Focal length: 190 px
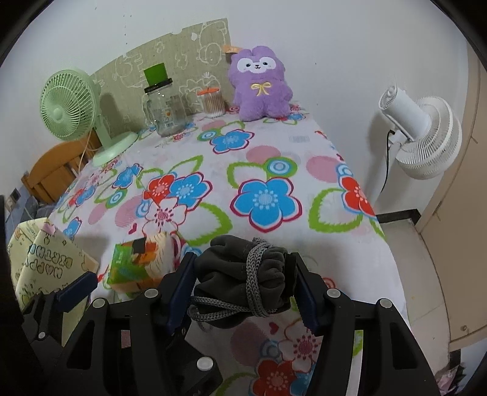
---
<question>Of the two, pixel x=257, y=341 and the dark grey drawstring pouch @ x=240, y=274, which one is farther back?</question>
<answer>Pixel x=257, y=341</answer>
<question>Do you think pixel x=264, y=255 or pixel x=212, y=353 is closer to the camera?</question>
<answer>Pixel x=264, y=255</answer>
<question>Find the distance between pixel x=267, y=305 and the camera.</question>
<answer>About 8.5 centimetres</answer>
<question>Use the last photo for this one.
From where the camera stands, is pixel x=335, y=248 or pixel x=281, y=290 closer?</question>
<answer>Pixel x=281, y=290</answer>
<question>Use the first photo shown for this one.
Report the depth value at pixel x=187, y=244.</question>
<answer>About 19.0 centimetres</answer>
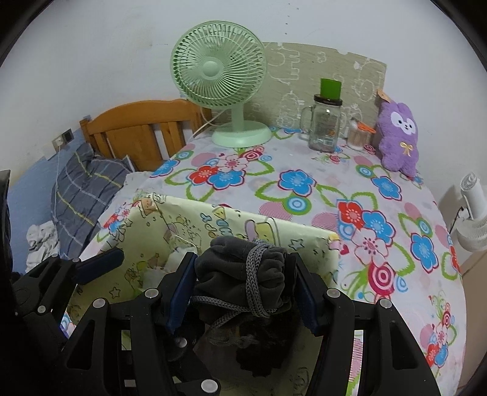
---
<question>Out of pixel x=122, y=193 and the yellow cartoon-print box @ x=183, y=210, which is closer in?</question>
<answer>The yellow cartoon-print box @ x=183, y=210</answer>
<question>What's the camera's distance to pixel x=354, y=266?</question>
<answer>About 21.4 centimetres</answer>
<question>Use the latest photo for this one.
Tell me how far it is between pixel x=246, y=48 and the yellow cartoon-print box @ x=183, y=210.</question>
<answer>About 32.7 centimetres</answer>
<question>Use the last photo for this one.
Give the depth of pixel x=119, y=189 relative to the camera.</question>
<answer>About 70.5 centimetres</answer>
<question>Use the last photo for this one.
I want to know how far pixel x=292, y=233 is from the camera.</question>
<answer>About 15.1 centimetres</answer>
